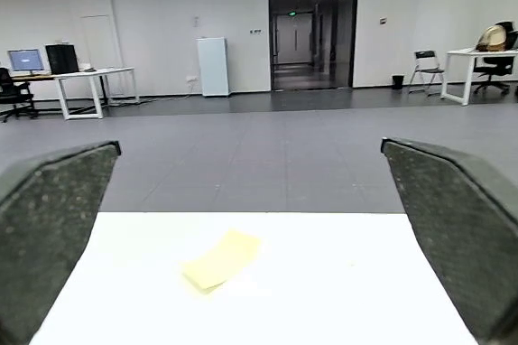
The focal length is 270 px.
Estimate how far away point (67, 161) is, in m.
0.07
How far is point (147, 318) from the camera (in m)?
0.25
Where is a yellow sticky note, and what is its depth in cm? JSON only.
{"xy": [234, 252], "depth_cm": 32.4}
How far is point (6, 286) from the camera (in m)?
0.05
